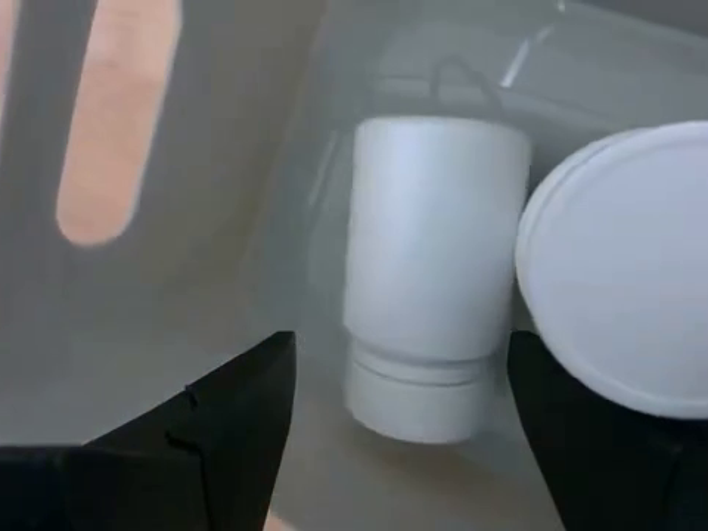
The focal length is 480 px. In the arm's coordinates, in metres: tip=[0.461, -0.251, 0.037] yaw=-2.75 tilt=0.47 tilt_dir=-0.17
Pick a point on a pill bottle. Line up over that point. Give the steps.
Pill bottle: pixel (434, 280)
Where the gripper would land: (401, 347)
Offset right in the image ≈ 0.012 m
Offset up in the image ≈ 0.018 m
Image right, in the arm's axes = (cos(yaw), sin(yaw)) = (cos(-2.75), sin(-2.75)) = (-0.924, -0.382)
Image up, in the arm's axes = (-sin(yaw), cos(yaw)) = (0.382, -0.924)
Move = offset right * image right + offset up * image up = 0.012 * (-0.924, -0.382) + 0.018 * (0.382, -0.924) = (-0.004, -0.021) m
New position = tip + move = (0.461, -0.251) + (-0.004, -0.021) = (0.457, -0.272) m
Length of the move = sqrt((-0.004)^2 + (-0.021)^2) = 0.021 m
Lined up already (within 0.02 m)? 0.021 >= 0.02, so no
